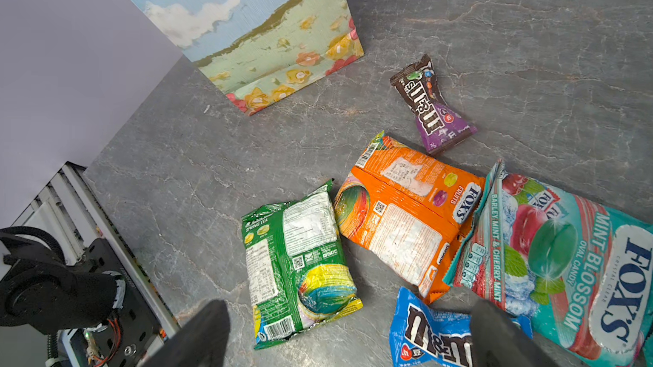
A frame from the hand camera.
1. In this picture, the green pouch near column 297, row 265 is left of the gripper or right? Reply in plain English.
I'm going with left.
2. Does reaching the orange pouch near column 408, row 211 mean moving the hand left or right? Reply in plain English.
I'd say right.
3. Going 10 cm along the direction the fingers point: short of the green pouch near column 297, row 265 still? Return a boolean.
True
